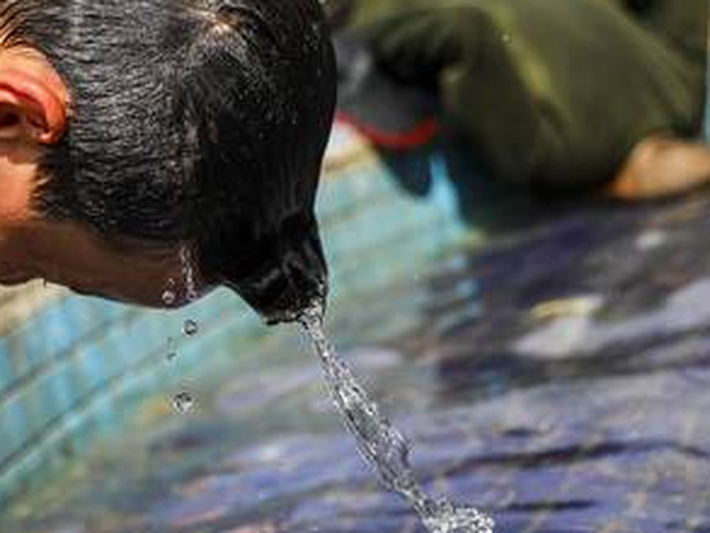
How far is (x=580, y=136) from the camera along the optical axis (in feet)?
16.9

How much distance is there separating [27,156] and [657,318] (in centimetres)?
231

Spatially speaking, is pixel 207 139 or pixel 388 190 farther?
pixel 388 190

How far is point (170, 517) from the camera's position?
2945 millimetres

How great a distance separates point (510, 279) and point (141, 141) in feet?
9.89

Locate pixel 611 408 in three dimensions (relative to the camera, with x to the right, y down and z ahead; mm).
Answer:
(483, 268, 3061)

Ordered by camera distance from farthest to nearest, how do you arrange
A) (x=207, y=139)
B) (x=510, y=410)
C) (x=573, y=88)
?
(x=573, y=88), (x=510, y=410), (x=207, y=139)

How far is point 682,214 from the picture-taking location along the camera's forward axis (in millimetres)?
4894

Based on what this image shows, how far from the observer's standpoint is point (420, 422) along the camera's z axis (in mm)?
3242

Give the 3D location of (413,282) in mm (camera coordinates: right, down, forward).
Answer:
(178, 49, 4974)

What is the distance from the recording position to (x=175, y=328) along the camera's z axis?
436cm

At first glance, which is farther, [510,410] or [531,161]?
[531,161]

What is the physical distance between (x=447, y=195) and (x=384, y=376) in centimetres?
203

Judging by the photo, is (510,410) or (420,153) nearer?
(510,410)

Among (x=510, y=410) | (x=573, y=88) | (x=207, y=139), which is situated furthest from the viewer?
(x=573, y=88)

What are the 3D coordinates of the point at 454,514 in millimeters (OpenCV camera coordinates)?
(153, 388, 2501)

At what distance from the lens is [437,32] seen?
5213 mm

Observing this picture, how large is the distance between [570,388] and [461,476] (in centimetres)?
53

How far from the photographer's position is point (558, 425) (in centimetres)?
303

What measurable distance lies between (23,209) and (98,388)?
7.64ft

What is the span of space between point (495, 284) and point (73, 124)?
3016 mm

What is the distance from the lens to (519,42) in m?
5.14

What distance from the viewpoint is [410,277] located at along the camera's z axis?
5099mm
